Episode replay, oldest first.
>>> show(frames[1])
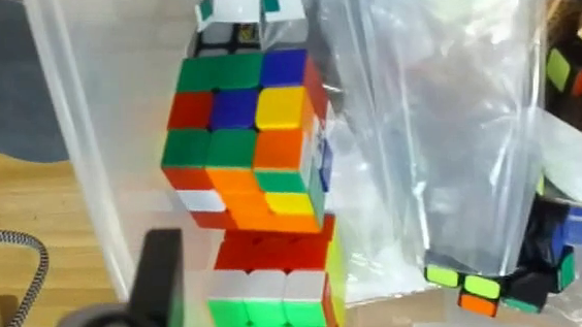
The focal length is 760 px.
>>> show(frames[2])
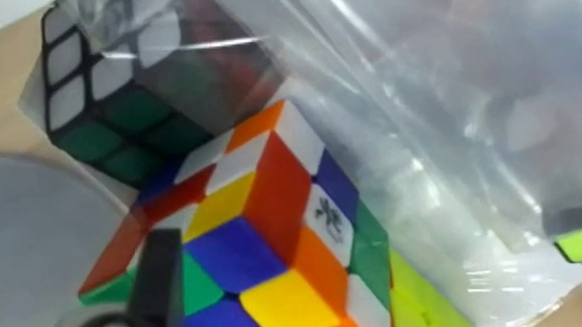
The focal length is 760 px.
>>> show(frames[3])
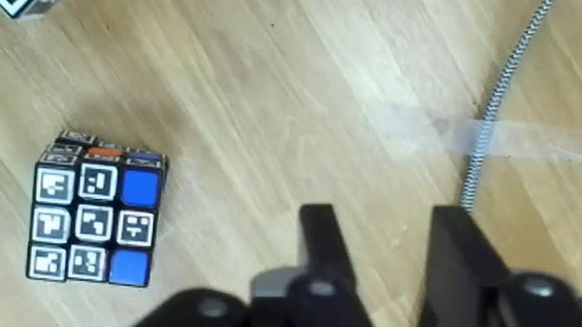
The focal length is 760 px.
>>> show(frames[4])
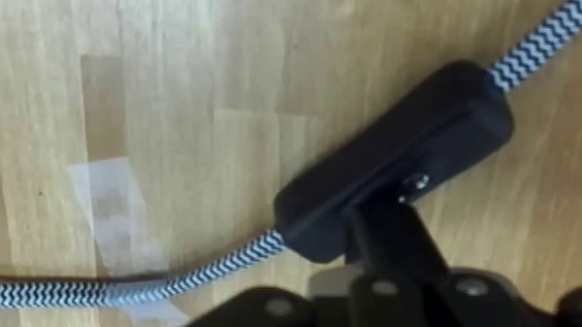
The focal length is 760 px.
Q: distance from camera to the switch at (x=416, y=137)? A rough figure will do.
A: About 16 centimetres
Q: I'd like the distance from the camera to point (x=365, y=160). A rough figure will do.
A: About 17 centimetres
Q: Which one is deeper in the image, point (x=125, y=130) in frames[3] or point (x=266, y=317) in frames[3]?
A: Point (x=125, y=130) in frames[3]
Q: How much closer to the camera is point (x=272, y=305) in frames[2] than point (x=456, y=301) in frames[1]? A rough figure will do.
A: 22 centimetres
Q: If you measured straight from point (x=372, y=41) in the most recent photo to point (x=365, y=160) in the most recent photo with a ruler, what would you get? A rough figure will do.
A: About 3 centimetres
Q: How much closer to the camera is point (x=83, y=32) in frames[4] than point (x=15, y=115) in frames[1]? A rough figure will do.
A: 40 centimetres
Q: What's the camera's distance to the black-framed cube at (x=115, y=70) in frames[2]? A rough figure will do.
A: About 21 centimetres
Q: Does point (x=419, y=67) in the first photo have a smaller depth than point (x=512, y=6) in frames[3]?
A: Yes
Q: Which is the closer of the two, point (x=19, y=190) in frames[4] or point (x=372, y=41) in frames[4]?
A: Point (x=372, y=41) in frames[4]
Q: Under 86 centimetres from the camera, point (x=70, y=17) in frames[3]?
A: Yes
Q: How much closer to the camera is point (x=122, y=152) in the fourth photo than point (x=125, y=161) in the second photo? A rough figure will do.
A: 4 centimetres
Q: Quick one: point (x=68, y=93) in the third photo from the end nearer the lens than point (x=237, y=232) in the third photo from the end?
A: No
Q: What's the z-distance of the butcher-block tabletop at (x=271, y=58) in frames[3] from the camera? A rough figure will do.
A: About 38 centimetres
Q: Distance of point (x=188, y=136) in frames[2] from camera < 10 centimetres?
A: No
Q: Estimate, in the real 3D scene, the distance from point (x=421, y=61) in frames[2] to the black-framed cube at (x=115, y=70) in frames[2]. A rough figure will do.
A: About 8 centimetres
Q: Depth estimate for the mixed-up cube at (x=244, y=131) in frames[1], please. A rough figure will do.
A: About 29 centimetres
